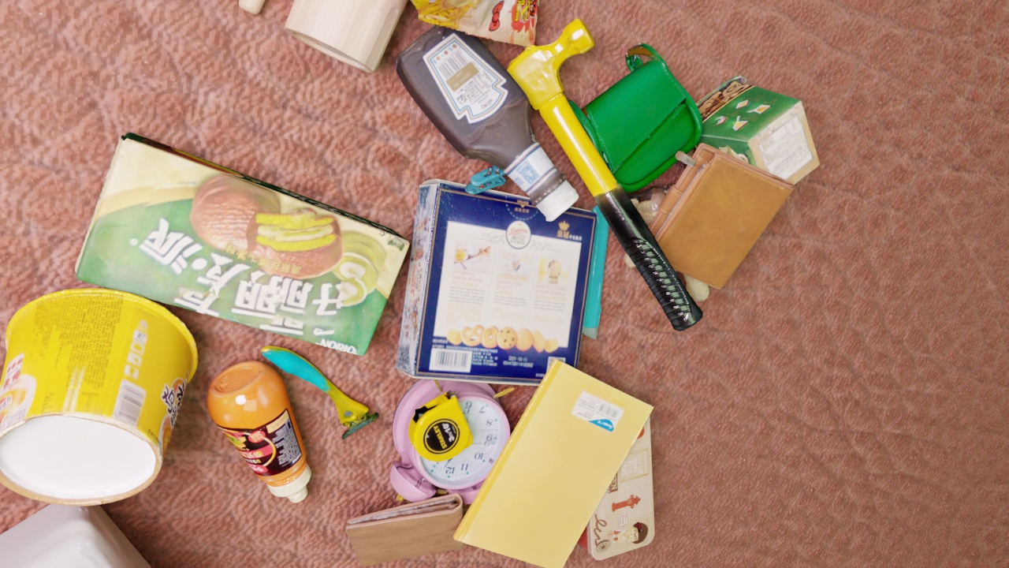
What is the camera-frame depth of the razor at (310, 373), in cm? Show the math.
Opposite edges: (261, 349), (364, 426)
Actual size parallel to the image plane: about 12.1 cm
Size in pixels = sqrt((364 - 261)^2 + (426 - 349)^2) = 129 px
Focal length: about 720 px
Distance = focal length * actual size / size in pixels = 720 * 12.1 / 129 = 67.5 cm
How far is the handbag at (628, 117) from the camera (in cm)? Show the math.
Opposite edges: (626, 52), (695, 147)
Actual size parallel to the image plane: about 11.8 cm
Size in pixels = sqrt((695 - 626)^2 + (147 - 52)^2) = 117 px
Distance = focal length * actual size / size in pixels = 720 * 11.8 / 117 = 72.6 cm
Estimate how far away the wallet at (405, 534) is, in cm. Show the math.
Opposite edges: (348, 538), (463, 516)
Actual size parallel to the image plane: about 11.8 cm
Size in pixels = sqrt((463 - 348)^2 + (538 - 516)^2) = 117 px
Distance = focal length * actual size / size in pixels = 720 * 11.8 / 117 = 72.6 cm
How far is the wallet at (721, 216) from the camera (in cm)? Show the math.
Opposite edges: (751, 164), (679, 272)
Actual size parallel to the image plane: about 13.1 cm
Size in pixels = sqrt((751 - 679)^2 + (272 - 164)^2) = 130 px
Distance = focal length * actual size / size in pixels = 720 * 13.1 / 130 = 72.6 cm
